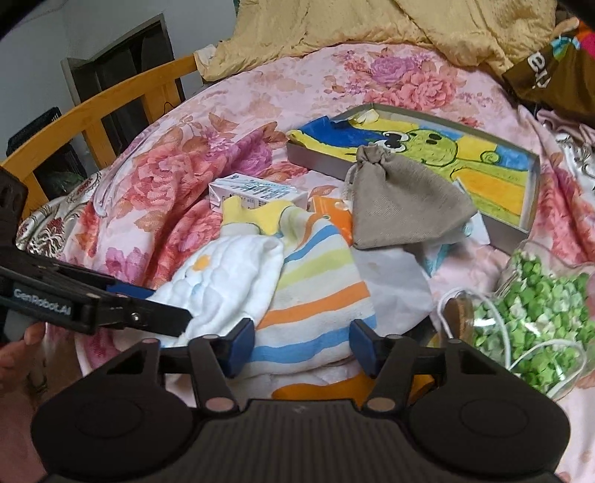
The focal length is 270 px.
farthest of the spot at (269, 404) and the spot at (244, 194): the spot at (244, 194)
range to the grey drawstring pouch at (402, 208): 22.9 cm
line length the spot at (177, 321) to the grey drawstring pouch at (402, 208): 19.8 cm
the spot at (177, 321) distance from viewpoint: 14.9 cm
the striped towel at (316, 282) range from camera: 16.8 cm
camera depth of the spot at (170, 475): 3.2 cm
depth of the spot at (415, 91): 53.7 cm
